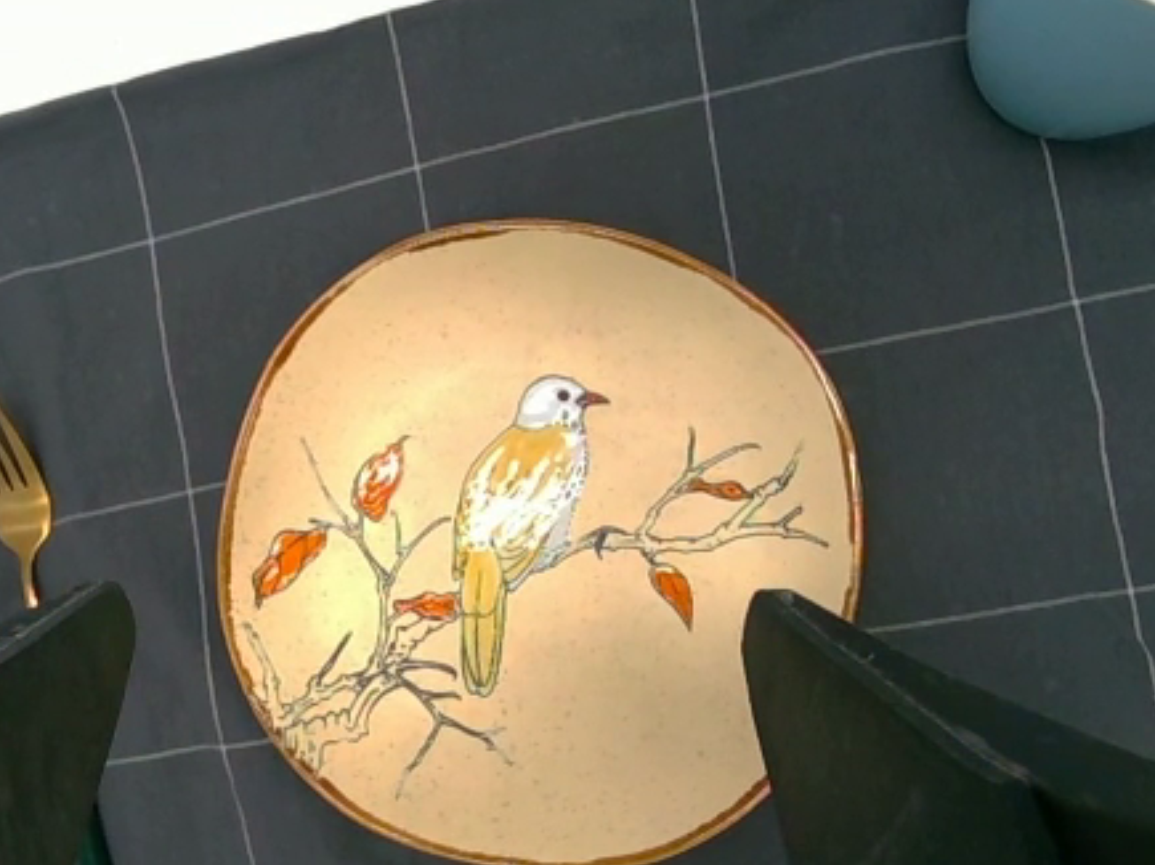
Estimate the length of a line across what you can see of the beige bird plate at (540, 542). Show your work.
Real span ≈ 19.6 cm
Opposite edges: (395, 836), (671, 250)
Span in the image = √((671 - 395)² + (836 - 250)²) = 648 px
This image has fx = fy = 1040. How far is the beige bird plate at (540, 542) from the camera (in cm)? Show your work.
Depth = focal length · real span / span in the image = 1040 · 19.6 / 648 = 31.5 cm
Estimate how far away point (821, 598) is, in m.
0.30
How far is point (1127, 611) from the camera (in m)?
0.30
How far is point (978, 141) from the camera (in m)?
0.32
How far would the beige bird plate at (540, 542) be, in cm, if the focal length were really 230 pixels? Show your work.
Depth = focal length · real span / span in the image = 230 · 19.6 / 648 = 7.0 cm
